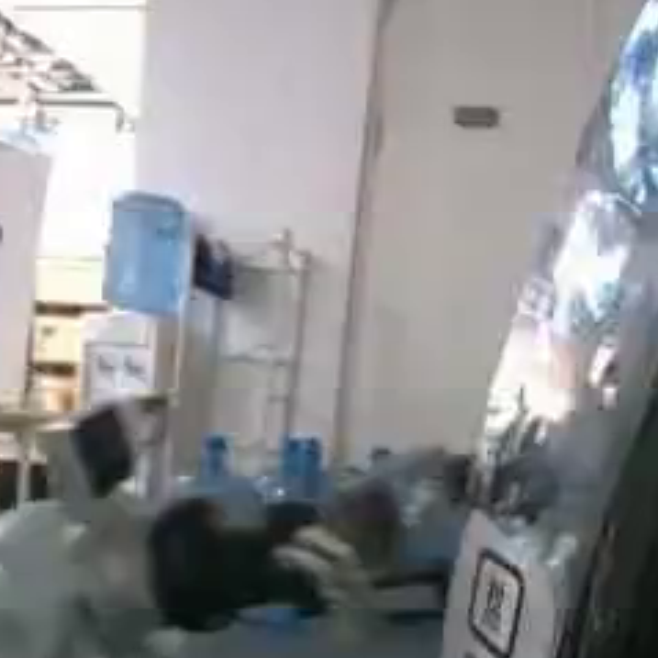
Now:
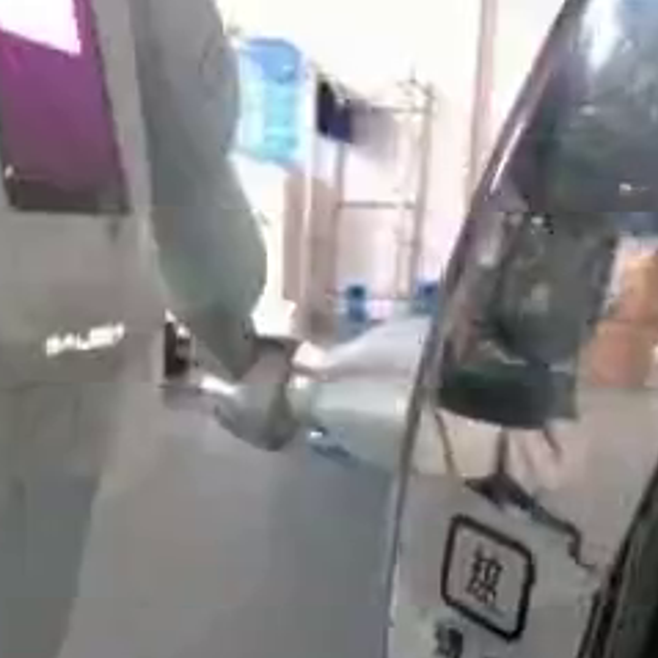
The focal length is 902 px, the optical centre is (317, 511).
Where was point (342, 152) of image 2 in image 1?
[220, 308]
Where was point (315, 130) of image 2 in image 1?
[192, 285]
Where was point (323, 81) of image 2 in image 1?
[201, 237]
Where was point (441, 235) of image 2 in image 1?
[318, 393]
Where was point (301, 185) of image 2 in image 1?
[177, 336]
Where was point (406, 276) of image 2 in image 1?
[278, 433]
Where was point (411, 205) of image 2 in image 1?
[286, 362]
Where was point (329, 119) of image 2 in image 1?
[206, 275]
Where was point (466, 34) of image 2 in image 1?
[343, 206]
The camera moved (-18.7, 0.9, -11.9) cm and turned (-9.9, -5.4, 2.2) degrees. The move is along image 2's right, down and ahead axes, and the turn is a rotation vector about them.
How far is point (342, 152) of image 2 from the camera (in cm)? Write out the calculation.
Match in image 1: (220, 308)
Lens distortion: small
Corrected for the turn = (220, 308) rotated by (9.9, 5.4, -2.2) degrees = (291, 140)
Shift in x = 291 - 342 = -51 px
Pixels from centre = 291 - 317 = -26 px
Depth = (focal length * move right - pixels from centre * move ahead) / shift = (902 * (-18.7) - (-26) * (-11.9)) / (-51) = (-16867.4 - 309.4) / (-51) = -17176.8 / (-51) = 336.8 cm
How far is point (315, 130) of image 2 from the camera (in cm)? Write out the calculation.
Match in image 1: (192, 285)
Lens distortion: small
Corrected for the turn = (192, 285) rotated by (9.9, 5.4, -2.2) degrees = (261, 117)
Shift in x = 261 - 315 = -54 px
Pixels from centre = 261 - 317 = -56 px
Depth = (focal length * move right - pixels from centre * move ahead) / shift = (902 * (-18.7) - (-56) * (-11.9)) / (-54) = (-16867.4 - 666.4) / (-54) = -17533.8 / (-54) = 324.7 cm
